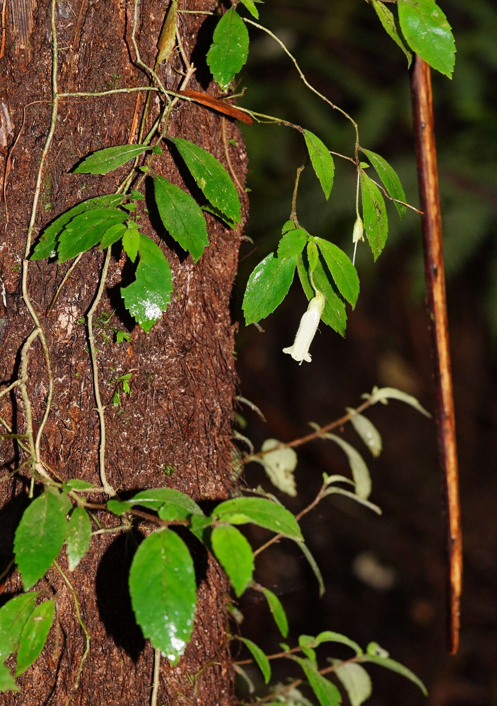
How distant is the white tubular flower at (307, 330) from the thin wiry stem at (95, 377)? Roughly is fine. Tell me briefly. I'd say 8 centimetres.
Quick one: is the glossy green leaf at (164, 592) under 1 centimetre wide? (Y/N) N
Give me the direct distance from the glossy green leaf at (164, 592) to the vertical brown stick at (437, 332). Roughly is fine. Tell me briefly. roughly 21 centimetres
The glossy green leaf at (164, 592) — real length? Roughly is fine. Tell me briefly. It comes to about 4 centimetres.
Longest visible extent of the white tubular flower at (307, 330)? Roughly is fine. Tell me briefly. About 3 centimetres.
What depth does the camera see the glossy green leaf at (164, 592) at? Roughly is fine. Tell me briefly. Roughly 30 centimetres.
